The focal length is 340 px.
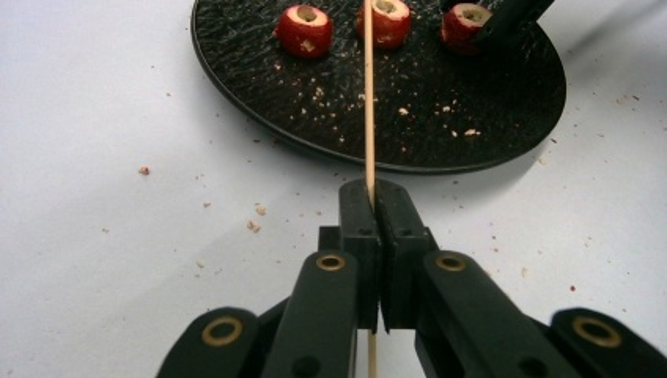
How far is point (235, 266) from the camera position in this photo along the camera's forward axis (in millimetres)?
130

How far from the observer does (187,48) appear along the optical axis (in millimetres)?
194

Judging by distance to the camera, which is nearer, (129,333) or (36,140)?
(129,333)

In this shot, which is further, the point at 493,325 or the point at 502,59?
the point at 502,59

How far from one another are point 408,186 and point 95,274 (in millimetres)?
131

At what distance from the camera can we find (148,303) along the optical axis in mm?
119

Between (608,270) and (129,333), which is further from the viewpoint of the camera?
(608,270)

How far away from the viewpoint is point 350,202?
9.2 cm

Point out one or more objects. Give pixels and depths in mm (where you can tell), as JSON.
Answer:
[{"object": "thin wooden skewer", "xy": [367, 111]}, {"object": "black round plate", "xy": [439, 101], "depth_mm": 183}]

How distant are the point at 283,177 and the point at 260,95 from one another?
3.8cm

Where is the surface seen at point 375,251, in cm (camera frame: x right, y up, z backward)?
(0.9, -1.4, -7.6)

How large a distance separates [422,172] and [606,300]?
9.6 cm

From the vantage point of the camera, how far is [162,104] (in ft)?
0.553

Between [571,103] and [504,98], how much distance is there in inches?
2.57

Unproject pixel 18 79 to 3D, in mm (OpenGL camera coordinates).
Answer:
(-153, 53, -165)

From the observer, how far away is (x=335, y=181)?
6.20 inches

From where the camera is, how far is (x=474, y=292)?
0.060 meters

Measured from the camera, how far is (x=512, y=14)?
179 mm
